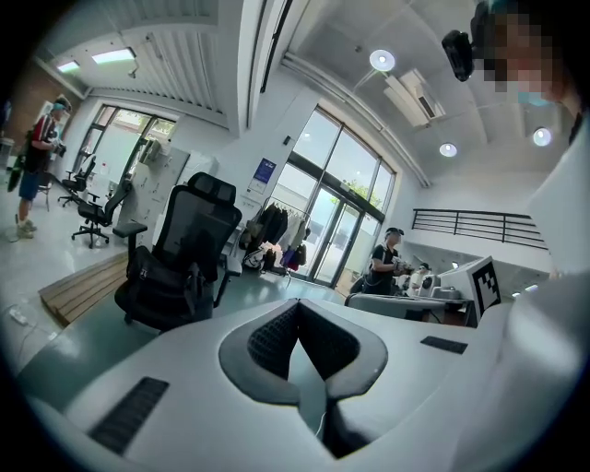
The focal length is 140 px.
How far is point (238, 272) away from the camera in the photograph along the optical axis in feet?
2.067

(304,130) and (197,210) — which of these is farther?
(304,130)

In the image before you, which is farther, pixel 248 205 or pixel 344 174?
pixel 344 174

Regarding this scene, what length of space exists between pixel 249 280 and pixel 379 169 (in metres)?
5.144

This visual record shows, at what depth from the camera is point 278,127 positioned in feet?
8.653

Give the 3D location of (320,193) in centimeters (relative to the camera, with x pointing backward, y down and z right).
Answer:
(-349.5, -101.7, 62.9)

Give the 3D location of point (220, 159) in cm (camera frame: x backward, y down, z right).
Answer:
(-233.2, -140.5, -145.2)

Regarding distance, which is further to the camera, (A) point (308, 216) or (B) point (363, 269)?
(B) point (363, 269)

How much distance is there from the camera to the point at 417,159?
3.608 metres

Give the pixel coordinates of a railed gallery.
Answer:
(478,225)

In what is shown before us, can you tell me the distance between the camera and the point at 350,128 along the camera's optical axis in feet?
11.667

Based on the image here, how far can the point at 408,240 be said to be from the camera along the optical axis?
14.181 feet

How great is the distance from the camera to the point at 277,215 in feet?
8.633

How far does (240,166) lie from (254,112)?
107.9 cm

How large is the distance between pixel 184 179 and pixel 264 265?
212.3 cm

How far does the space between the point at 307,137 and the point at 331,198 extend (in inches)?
67.39

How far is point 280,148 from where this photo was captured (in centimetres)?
271.0

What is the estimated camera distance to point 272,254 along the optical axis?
9.270ft
